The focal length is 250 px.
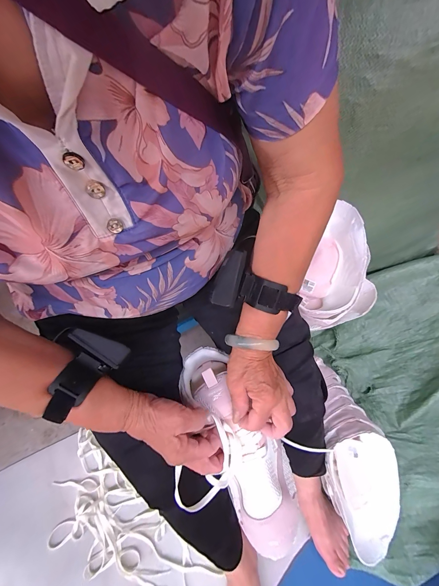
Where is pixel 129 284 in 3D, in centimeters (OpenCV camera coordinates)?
(-10.3, -1.0, 29.0)

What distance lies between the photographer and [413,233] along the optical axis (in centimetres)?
63.0

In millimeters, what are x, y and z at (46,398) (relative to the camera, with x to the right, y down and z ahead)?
(-170, 103, 250)

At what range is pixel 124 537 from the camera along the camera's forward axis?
0.55 m

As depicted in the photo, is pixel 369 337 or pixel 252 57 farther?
pixel 369 337

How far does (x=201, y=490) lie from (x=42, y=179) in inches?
16.11

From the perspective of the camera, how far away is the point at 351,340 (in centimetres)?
75.2

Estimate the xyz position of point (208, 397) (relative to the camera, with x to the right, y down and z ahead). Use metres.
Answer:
(-0.016, 0.141, 0.346)

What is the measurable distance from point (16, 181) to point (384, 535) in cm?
76.6

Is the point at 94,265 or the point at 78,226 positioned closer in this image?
the point at 78,226

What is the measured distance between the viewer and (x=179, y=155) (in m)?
0.19

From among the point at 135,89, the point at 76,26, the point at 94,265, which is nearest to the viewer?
the point at 76,26

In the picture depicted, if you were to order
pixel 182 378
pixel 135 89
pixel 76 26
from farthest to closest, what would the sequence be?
1. pixel 182 378
2. pixel 135 89
3. pixel 76 26

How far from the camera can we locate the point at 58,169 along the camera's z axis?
0.553 feet

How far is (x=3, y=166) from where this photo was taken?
16.0 centimetres

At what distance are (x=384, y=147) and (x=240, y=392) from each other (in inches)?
17.79

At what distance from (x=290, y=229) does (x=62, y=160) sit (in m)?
0.20

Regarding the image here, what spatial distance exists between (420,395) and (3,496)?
1.03 meters

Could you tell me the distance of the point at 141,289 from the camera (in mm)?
300

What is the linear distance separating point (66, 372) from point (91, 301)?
8.2 cm

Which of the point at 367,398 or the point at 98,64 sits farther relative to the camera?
the point at 367,398

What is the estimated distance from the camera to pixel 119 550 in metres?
0.54

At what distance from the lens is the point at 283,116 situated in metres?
0.20
